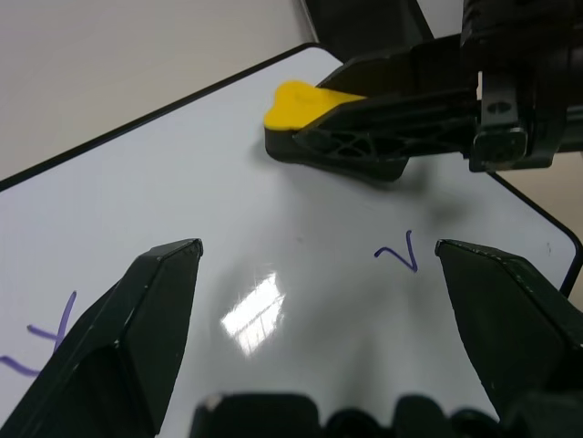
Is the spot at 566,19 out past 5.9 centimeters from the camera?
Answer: yes
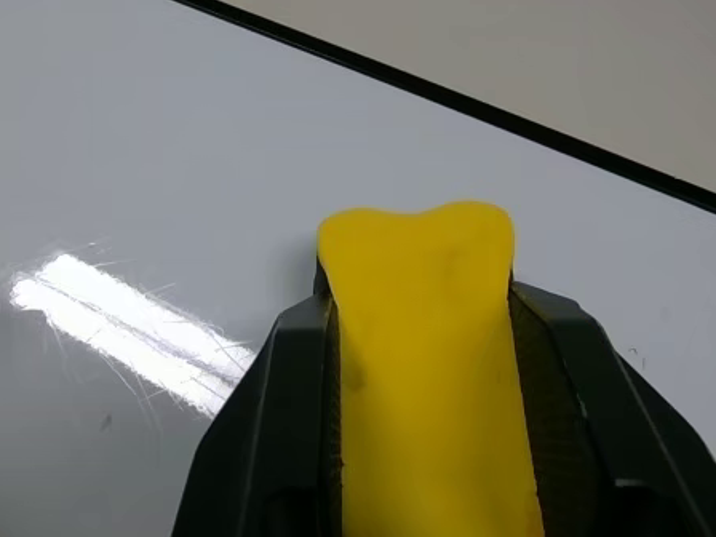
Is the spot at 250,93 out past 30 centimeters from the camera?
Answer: no
